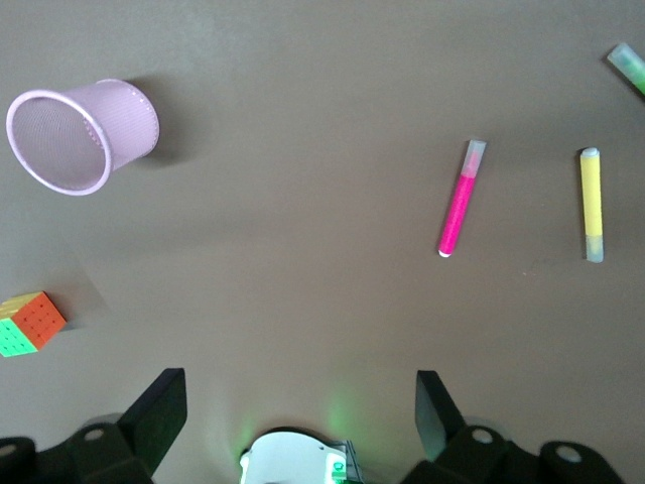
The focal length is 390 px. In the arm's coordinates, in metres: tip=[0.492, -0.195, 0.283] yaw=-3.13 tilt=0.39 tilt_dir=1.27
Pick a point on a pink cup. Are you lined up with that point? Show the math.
Pink cup: pixel (82, 133)
Where the gripper would land: (347, 186)
Offset right in the image ~ -0.276 m
Offset up in the image ~ 0.060 m
Image right, in the arm's axes = (cos(yaw), sin(yaw)) = (cos(-3.13), sin(-3.13)) = (-1.000, -0.012)
Image up, in the arm's axes = (-sin(yaw), cos(yaw)) = (0.012, -1.000)
Move = offset right * image right + offset up * image up = -0.276 * (-1.000, -0.012) + 0.060 * (0.012, -1.000) = (0.277, -0.057) m
New position = tip + move = (0.492, -0.195) + (0.277, -0.057) = (0.769, -0.252) m
Length of the move = sqrt(0.277**2 + (-0.057)**2) = 0.283 m
Lined up (within 0.02 m)? 0.283 >= 0.02, so no
